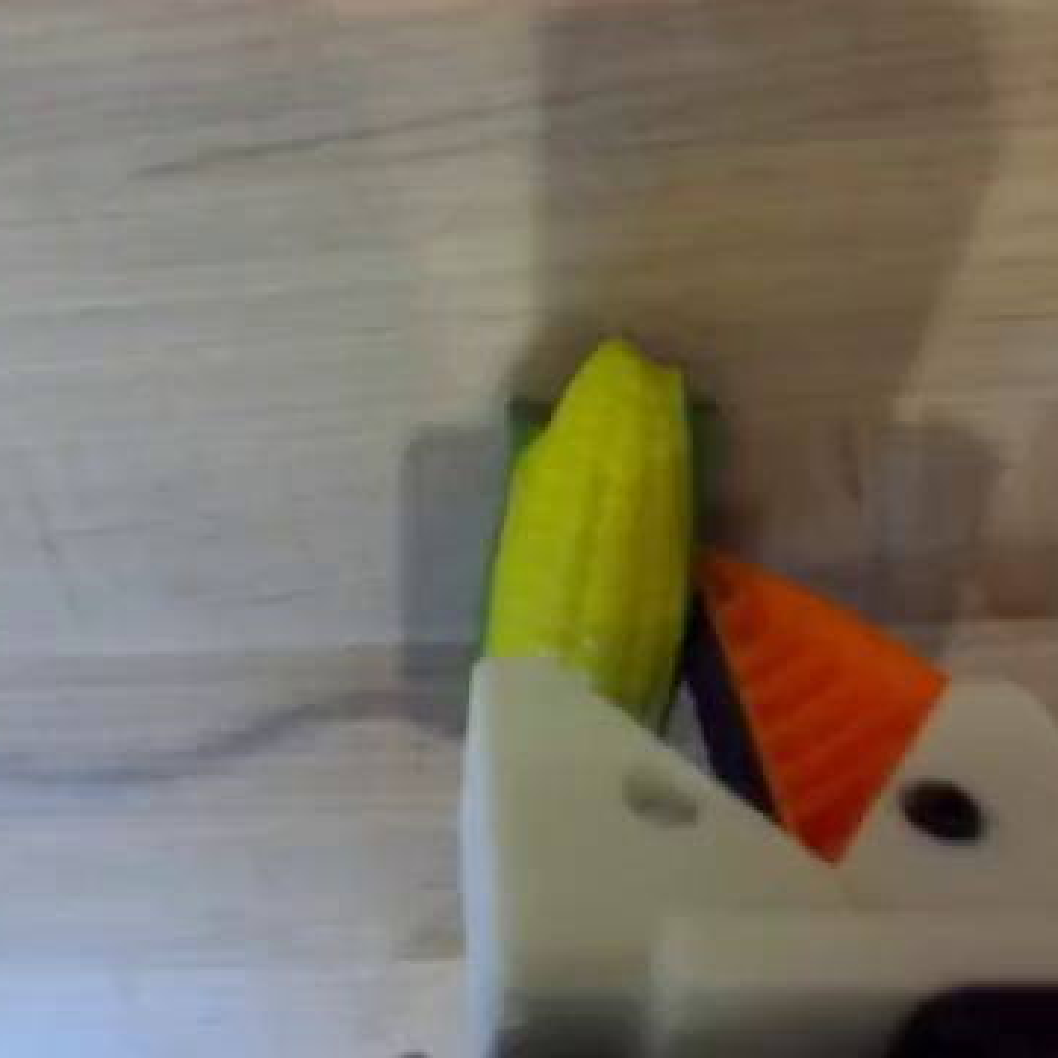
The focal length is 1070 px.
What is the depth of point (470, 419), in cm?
18.8
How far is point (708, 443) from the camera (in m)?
0.189
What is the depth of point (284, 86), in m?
0.163
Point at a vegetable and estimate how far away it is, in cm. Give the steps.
Pixel: (596, 529)
Edges: (504, 513), (690, 542)
Size in the image = sqrt((690 - 504)^2 + (542 - 513)^2) = 188 px
Physical size ≈ 3.1 cm
Distance from the camera = focal length * physical size / size in the image = 1070 * 3.1 / 188 = 17.6 cm
